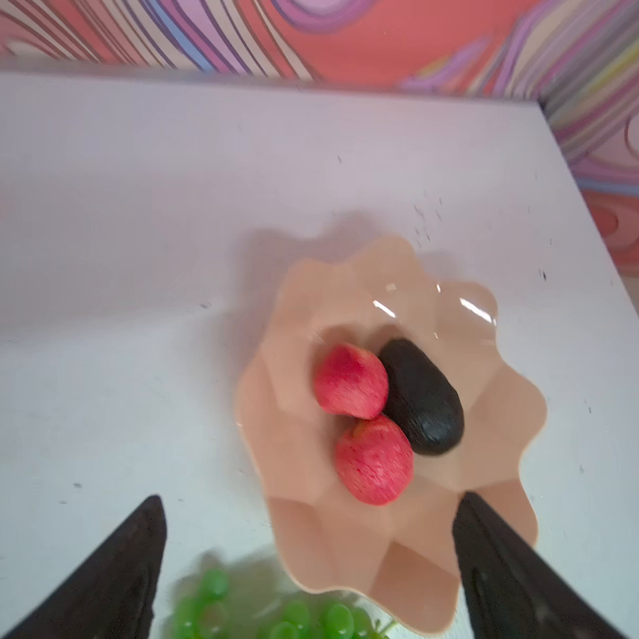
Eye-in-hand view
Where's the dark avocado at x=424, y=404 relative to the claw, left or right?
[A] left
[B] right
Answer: B
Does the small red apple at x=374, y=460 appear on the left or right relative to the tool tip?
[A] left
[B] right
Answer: B
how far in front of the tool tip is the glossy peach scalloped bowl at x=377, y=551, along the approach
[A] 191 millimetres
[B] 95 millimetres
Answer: B
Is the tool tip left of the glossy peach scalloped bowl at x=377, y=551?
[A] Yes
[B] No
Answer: A
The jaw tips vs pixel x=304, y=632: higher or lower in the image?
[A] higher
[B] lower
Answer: A
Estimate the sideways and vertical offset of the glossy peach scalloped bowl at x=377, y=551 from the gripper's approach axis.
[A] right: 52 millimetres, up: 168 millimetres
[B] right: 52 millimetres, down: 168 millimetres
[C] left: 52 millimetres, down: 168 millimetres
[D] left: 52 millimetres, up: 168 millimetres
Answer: B
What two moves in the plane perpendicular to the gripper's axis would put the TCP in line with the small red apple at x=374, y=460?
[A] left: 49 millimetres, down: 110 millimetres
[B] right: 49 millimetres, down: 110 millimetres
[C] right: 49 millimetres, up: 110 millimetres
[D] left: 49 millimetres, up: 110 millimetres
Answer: B
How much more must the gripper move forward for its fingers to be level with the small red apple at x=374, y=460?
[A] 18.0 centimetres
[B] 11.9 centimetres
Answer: B
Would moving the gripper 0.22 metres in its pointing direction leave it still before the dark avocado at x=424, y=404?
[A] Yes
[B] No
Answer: B
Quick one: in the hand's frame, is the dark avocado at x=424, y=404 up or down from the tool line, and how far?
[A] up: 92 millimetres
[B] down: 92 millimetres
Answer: B
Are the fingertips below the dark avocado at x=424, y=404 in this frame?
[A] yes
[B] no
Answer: A
